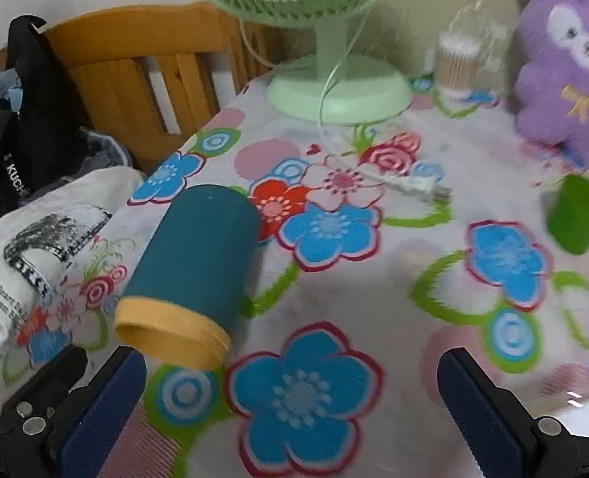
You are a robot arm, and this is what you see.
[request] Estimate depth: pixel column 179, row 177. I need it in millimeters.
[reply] Its depth is about 314 mm.
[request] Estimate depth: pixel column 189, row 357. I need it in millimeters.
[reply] Its depth is about 195 mm.
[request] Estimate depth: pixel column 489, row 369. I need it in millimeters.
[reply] Its depth is about 175 mm.
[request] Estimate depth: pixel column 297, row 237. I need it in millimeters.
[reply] Its depth is about 255 mm.
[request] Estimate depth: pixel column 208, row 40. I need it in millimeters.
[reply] Its depth is about 473 mm.
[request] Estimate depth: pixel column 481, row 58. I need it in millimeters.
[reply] Its depth is about 367 mm.
